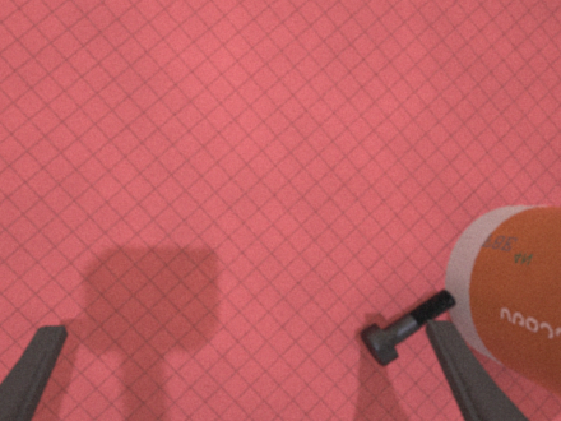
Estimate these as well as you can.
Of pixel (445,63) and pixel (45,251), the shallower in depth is pixel (45,251).
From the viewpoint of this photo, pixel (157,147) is 0.146 m away.
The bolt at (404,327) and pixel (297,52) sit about 0.116 m from each other.
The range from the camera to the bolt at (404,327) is 0.157 m.
